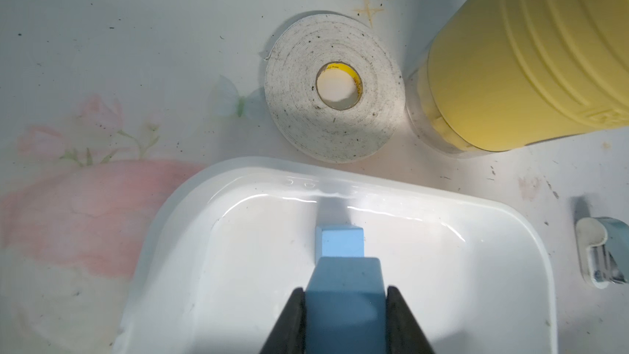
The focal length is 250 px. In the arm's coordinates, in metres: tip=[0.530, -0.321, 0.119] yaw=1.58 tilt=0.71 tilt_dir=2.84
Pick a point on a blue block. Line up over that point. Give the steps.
Blue block: pixel (344, 298)
Spot straight below the gripper: (345, 290)
Error right in the picture ~ -0.003 m
Error up in the picture ~ 0.001 m
Picture right, in the arm's axes = (cos(yaw), sin(yaw)) = (cos(1.58), sin(1.58)) = (-0.009, 1.000)
Picture up, in the arm's axes = (-sin(yaw), cos(yaw)) = (-1.000, -0.009)
Move = error right * picture right + error up * picture up = -0.003 * (-0.009, 1.000) + 0.001 * (-1.000, -0.009) = (-0.001, -0.003) m
New position = tip + move = (0.530, -0.321) + (-0.001, -0.003) = (0.529, -0.324) m
Length of the move = sqrt((-0.001)**2 + (-0.003)**2) = 0.003 m
Lined up already (within 0.02 m)? 0.003 < 0.02, so yes
